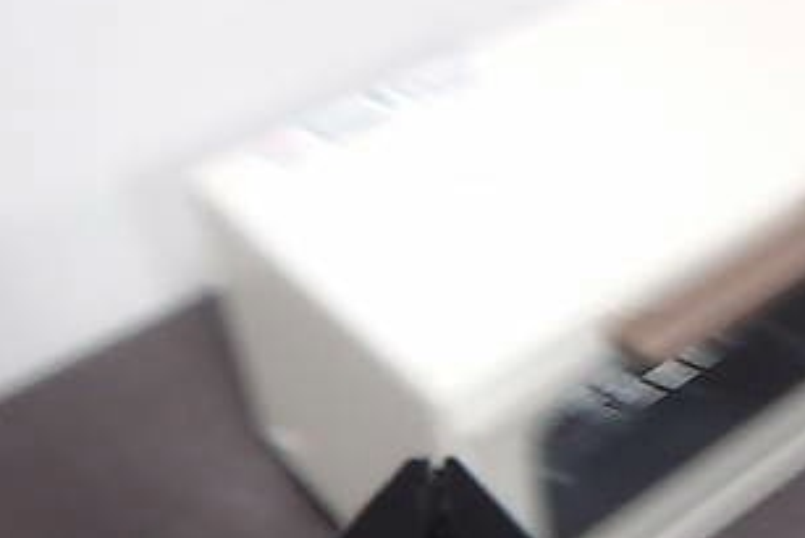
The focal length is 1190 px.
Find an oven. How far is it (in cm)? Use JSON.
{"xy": [439, 179], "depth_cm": 53.6}
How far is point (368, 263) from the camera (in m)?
0.495
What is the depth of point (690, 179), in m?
0.514
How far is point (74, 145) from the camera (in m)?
0.727
